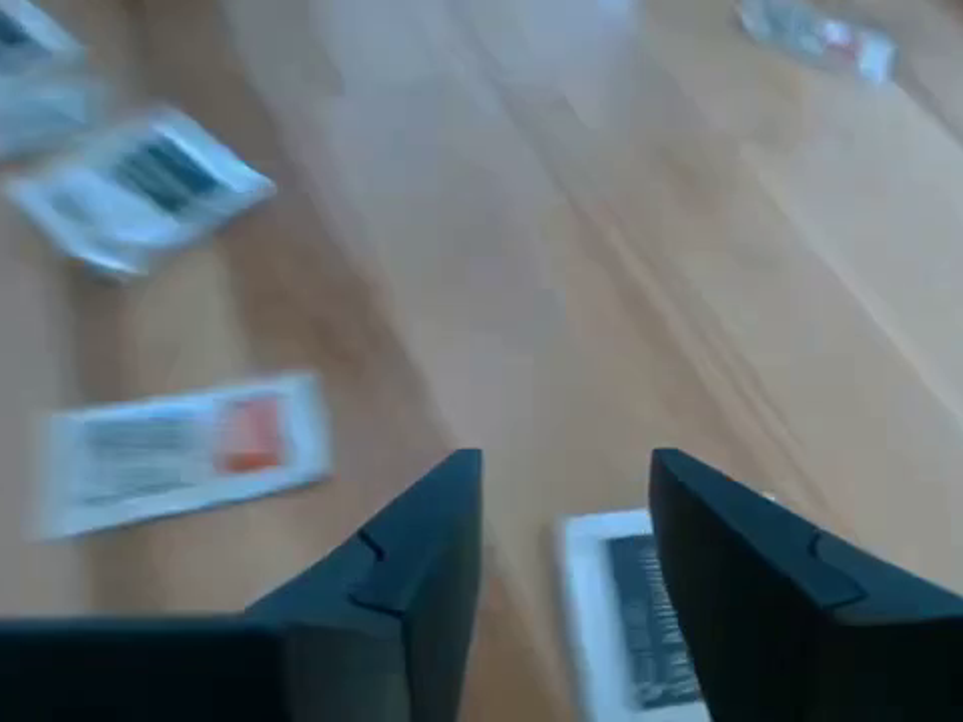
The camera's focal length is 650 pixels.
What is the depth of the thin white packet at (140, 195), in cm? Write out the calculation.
Physical size ≈ 5.8 cm
Opposite edges: (53, 238), (230, 152)
Size in the image = √((230 − 53)² + (238 − 152)²) = 197 px
Distance from the camera = focal length × physical size / size in the image = 650 × 5.8 / 197 = 19.1 cm
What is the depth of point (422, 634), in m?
0.06
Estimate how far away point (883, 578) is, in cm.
6.3
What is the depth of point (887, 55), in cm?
27.7
